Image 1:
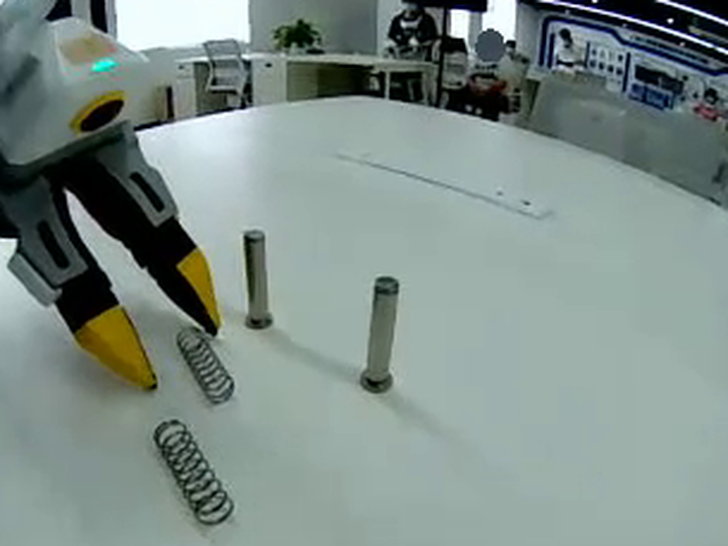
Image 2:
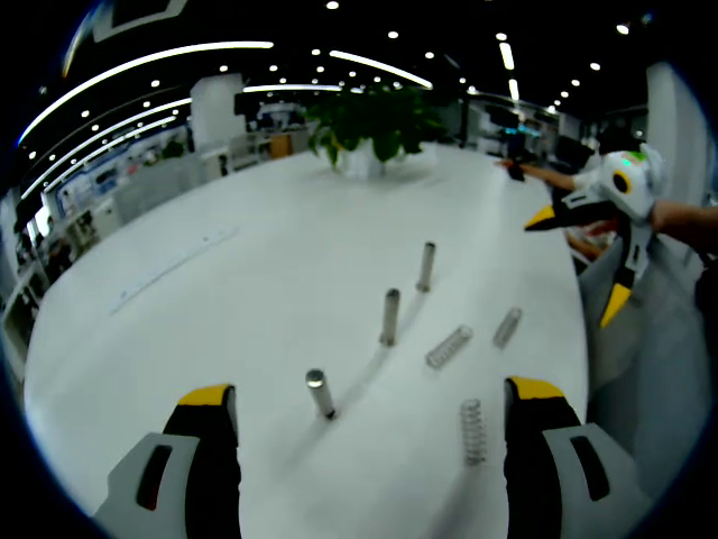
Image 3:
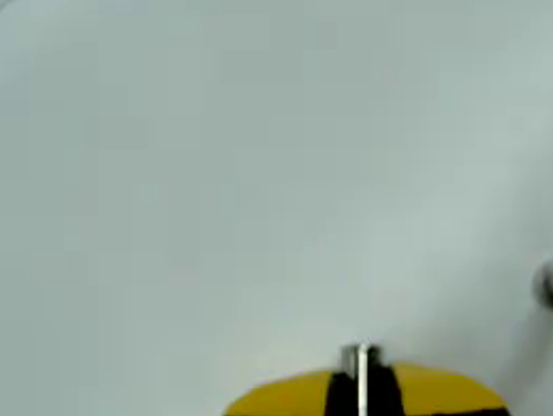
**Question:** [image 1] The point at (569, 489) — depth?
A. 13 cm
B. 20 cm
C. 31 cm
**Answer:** B. 20 cm

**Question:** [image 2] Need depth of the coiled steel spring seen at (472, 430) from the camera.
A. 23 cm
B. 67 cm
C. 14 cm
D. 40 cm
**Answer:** C. 14 cm

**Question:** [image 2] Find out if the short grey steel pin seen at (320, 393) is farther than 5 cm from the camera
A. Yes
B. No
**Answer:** A. Yes

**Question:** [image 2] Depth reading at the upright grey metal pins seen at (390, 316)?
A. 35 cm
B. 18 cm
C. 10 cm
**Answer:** B. 18 cm

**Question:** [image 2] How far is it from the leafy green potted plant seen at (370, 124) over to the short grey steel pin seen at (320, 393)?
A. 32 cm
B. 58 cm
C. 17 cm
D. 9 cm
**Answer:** B. 58 cm

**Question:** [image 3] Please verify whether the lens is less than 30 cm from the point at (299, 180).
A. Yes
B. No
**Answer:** A. Yes

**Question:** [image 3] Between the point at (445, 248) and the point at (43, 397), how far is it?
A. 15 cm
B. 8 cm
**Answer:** A. 15 cm

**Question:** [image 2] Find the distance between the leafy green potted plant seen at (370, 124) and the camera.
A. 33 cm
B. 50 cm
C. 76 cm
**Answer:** B. 50 cm

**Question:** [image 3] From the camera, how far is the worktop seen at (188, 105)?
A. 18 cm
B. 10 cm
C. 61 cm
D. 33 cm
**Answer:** A. 18 cm

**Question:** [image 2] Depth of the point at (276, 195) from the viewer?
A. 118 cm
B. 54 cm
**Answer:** B. 54 cm

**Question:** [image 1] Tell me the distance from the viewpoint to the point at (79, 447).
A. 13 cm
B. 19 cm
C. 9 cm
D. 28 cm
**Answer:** B. 19 cm

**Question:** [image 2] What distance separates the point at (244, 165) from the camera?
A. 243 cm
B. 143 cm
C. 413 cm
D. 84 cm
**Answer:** A. 243 cm

